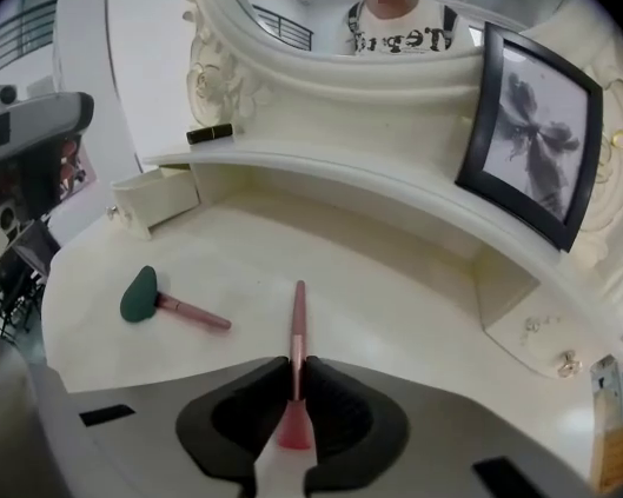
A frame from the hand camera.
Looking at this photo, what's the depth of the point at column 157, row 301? Approximately 12.6cm.
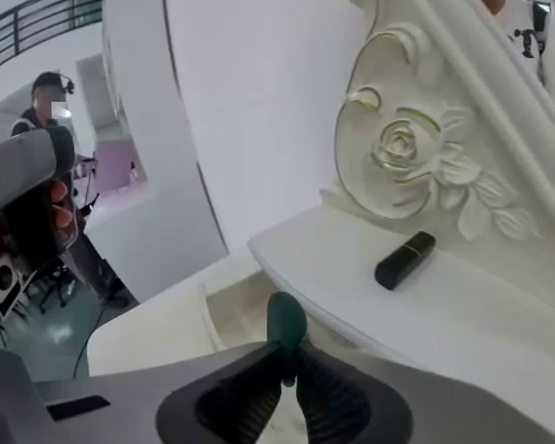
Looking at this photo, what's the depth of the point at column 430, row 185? Approximately 15.8cm.
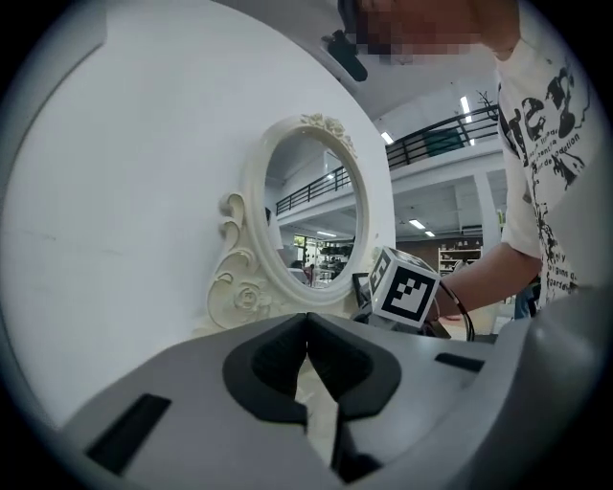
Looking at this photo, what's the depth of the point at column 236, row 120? Approximately 33.9cm.
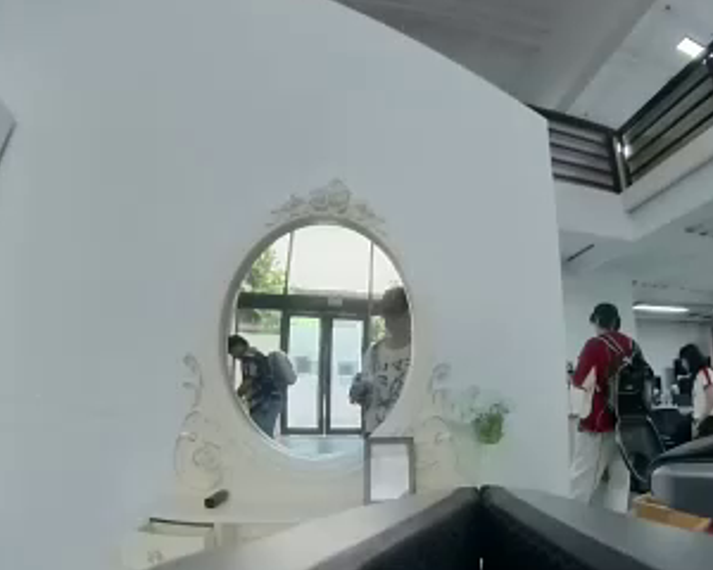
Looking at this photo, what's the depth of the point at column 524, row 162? Approximately 118.7cm.
